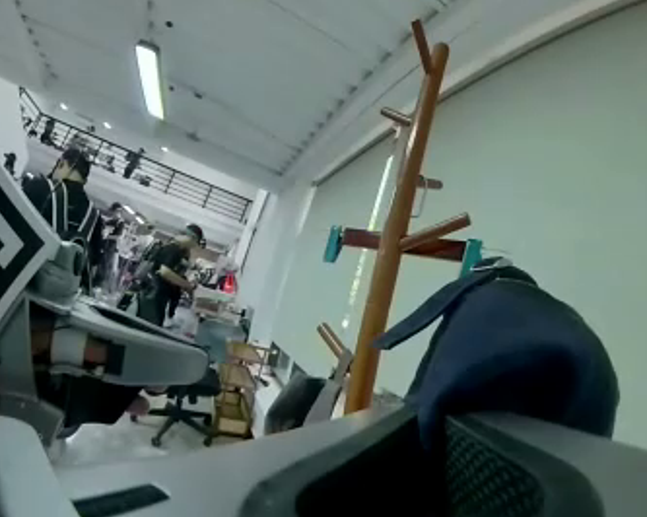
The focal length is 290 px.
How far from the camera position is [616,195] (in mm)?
503

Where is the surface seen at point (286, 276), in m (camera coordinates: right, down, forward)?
(-0.404, 0.199, 3.307)

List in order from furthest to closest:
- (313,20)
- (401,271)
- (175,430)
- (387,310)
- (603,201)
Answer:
(175,430) > (313,20) > (401,271) > (603,201) > (387,310)

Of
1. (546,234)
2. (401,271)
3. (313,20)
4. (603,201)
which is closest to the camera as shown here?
(603,201)

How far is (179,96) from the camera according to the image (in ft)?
10.151

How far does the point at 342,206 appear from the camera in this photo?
2.425m

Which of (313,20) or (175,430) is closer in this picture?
(313,20)

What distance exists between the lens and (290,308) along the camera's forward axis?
2840 millimetres

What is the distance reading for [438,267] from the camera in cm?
112.3

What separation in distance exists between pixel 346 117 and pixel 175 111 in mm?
2355

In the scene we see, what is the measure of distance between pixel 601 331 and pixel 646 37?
1028 mm

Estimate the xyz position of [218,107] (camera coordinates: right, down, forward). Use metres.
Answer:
(-1.220, -1.614, 3.147)

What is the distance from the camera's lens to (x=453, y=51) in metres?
1.264

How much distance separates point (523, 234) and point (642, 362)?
20.52 inches

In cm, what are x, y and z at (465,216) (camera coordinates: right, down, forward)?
(16.5, -5.1, 31.5)

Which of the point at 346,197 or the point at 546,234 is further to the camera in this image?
the point at 346,197

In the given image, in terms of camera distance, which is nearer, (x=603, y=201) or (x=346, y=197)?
(x=603, y=201)

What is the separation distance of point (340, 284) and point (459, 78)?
144.2 cm

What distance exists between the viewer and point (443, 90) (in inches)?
57.08

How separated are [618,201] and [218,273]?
4690mm

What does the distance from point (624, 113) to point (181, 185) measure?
5266mm

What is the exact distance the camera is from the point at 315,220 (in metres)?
2.992

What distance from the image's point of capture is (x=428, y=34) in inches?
51.70
